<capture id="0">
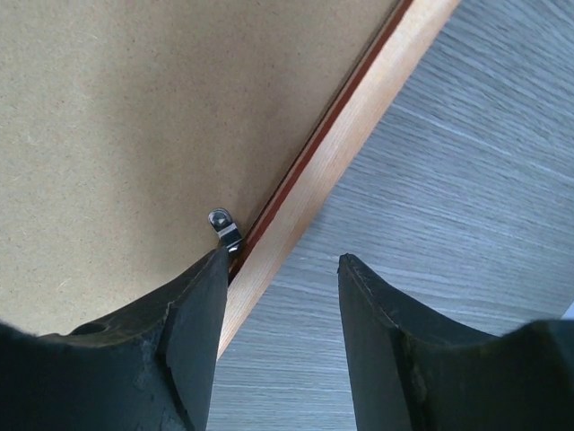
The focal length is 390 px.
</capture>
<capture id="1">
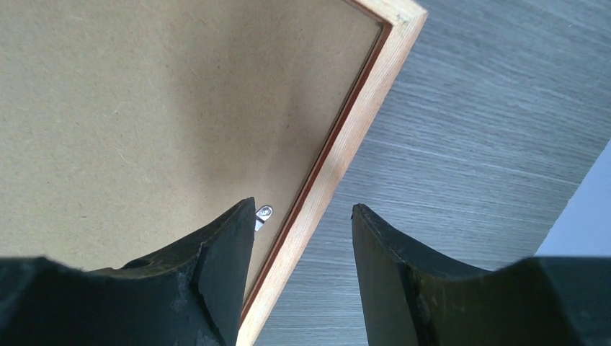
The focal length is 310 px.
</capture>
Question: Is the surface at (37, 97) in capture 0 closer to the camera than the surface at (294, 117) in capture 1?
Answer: Yes

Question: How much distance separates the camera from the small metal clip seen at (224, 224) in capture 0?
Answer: 15.7 centimeters

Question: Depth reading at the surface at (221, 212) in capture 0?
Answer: 15.4 centimeters

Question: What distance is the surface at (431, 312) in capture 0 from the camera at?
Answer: 9.0 centimeters

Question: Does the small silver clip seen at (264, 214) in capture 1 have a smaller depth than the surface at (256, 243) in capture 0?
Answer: No

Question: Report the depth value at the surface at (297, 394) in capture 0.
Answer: 21.7 centimeters

